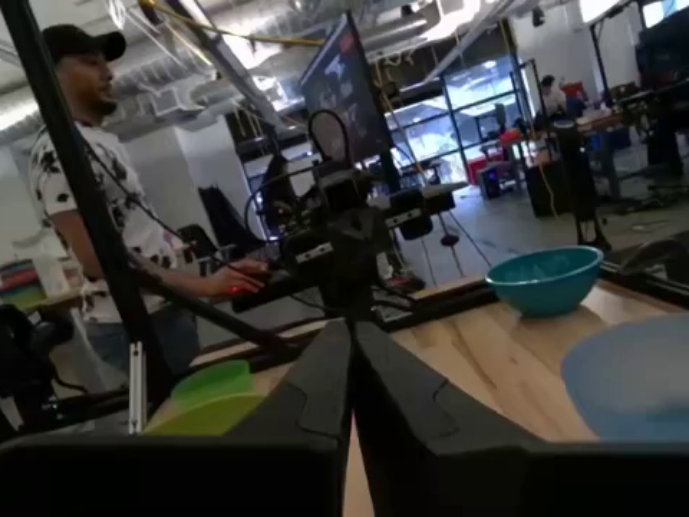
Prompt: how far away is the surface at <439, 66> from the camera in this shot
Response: 5022 mm

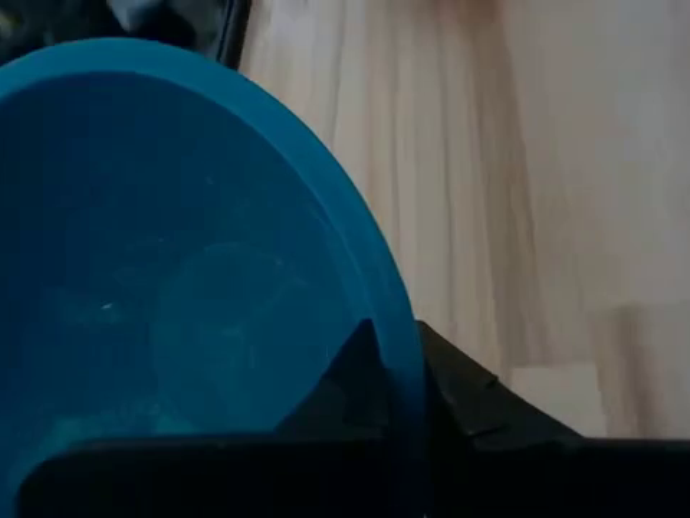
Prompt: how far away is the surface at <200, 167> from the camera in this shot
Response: 133 mm

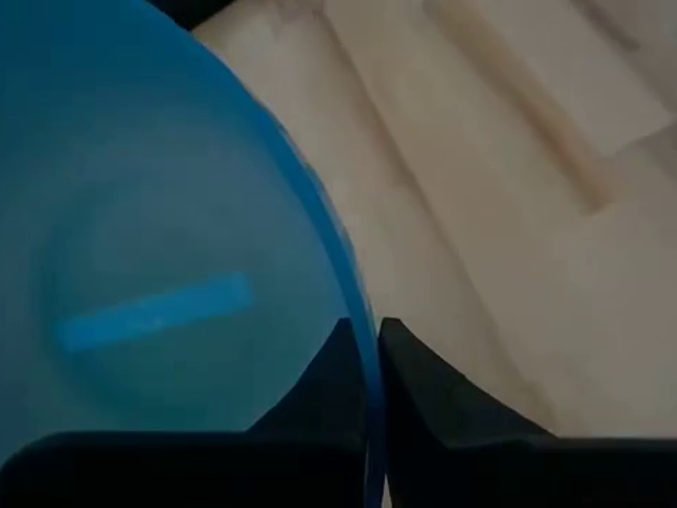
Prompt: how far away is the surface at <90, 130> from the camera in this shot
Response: 139 mm

